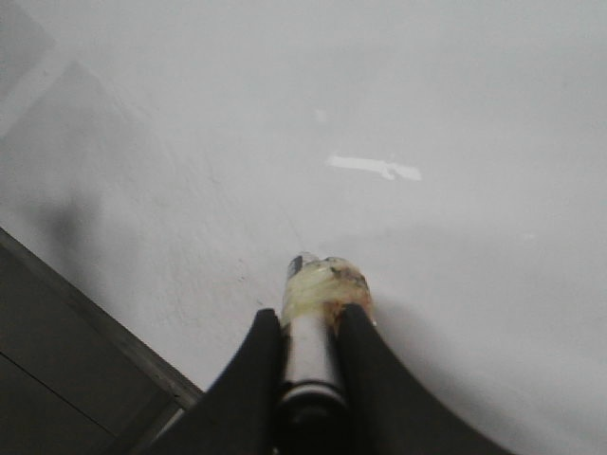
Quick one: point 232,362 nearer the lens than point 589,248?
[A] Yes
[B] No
[A]
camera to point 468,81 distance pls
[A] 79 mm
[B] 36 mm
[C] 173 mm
[C]
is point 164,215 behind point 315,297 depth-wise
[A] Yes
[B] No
[A]
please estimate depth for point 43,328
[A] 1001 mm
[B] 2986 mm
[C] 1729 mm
[A]
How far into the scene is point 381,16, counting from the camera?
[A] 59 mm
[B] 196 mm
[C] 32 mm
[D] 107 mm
[B]
